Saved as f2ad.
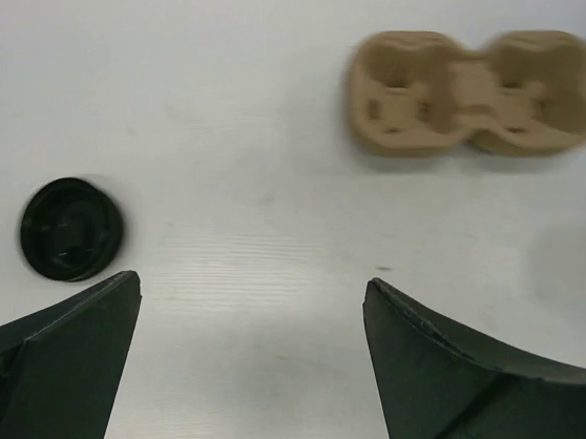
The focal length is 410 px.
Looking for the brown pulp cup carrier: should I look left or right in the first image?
right

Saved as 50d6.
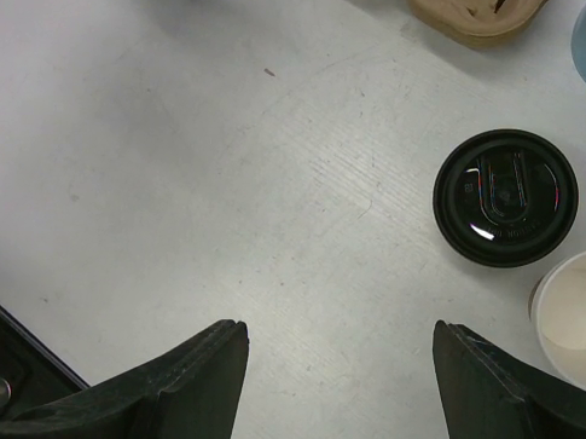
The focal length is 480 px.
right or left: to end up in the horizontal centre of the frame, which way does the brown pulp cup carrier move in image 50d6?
left

